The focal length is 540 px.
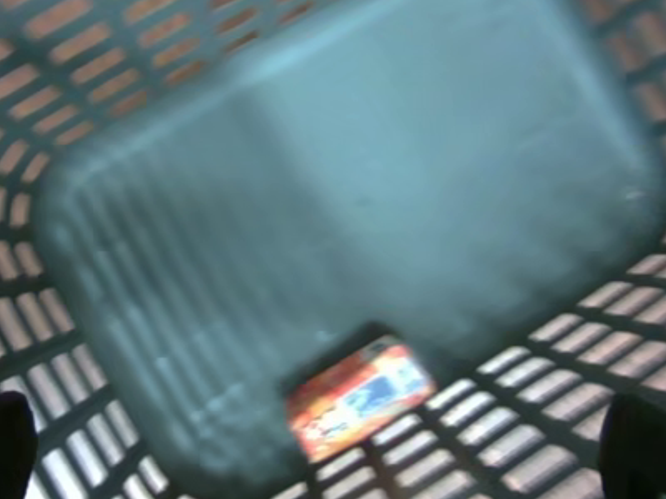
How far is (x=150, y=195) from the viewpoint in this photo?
12.51 inches

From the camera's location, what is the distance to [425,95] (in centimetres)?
33.9

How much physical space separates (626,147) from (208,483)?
33.1 centimetres

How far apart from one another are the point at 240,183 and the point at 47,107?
0.114 metres

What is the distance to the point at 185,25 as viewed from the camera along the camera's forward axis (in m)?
0.251

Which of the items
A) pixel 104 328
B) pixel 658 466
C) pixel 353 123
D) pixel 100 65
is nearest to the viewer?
pixel 658 466

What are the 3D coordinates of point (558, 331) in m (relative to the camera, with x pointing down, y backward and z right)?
(0.047, -0.317, 0.129)

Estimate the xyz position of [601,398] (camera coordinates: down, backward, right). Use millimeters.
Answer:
(65, -242, 117)

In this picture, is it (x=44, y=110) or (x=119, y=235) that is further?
(x=119, y=235)

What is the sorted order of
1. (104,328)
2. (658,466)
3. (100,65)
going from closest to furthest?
(658,466) < (100,65) < (104,328)

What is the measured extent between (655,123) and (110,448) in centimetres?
35.9

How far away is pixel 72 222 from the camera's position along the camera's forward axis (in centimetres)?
31.2

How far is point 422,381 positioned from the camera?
29.0 centimetres

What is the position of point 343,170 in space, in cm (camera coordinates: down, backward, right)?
(-4.9, -33.3, 0.6)

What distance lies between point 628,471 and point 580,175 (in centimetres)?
30.0

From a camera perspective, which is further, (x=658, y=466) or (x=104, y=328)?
(x=104, y=328)

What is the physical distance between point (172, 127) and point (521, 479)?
0.257 m

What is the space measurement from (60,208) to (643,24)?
1.143 feet

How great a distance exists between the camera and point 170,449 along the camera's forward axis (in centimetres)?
31.3

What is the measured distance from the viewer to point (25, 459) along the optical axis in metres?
0.093

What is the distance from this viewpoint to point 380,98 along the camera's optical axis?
1.100ft

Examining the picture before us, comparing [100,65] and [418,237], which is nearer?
[100,65]

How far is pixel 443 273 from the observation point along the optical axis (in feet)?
1.110
